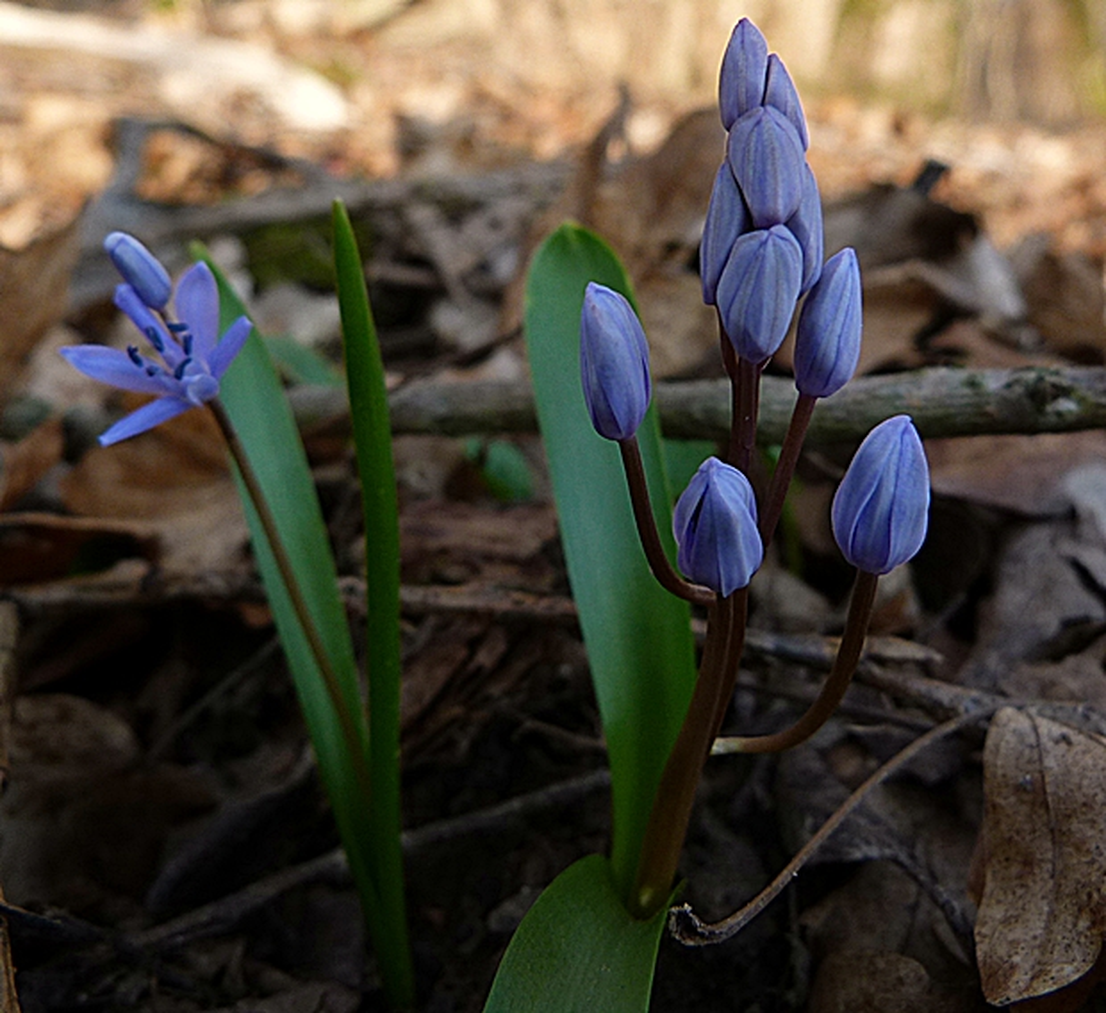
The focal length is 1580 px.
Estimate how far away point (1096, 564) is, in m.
0.166
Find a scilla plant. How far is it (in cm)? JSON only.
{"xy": [291, 539], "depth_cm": 14.4}
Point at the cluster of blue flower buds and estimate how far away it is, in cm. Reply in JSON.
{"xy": [757, 325], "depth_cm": 10.9}
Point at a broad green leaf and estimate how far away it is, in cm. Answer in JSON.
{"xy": [377, 601], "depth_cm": 12.5}
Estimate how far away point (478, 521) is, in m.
0.177
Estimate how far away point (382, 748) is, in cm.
12.9
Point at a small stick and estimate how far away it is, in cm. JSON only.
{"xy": [805, 855], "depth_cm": 12.2}
